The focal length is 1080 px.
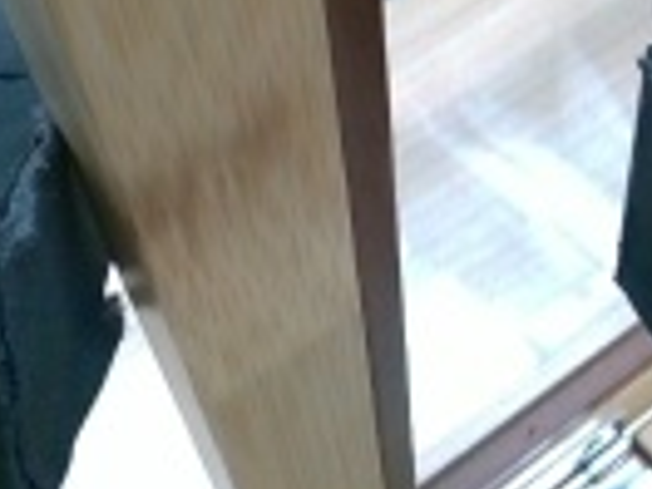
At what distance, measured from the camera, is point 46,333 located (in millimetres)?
85

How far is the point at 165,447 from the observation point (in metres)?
0.280

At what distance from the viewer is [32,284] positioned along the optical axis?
82 mm

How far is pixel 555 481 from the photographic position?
0.602 feet
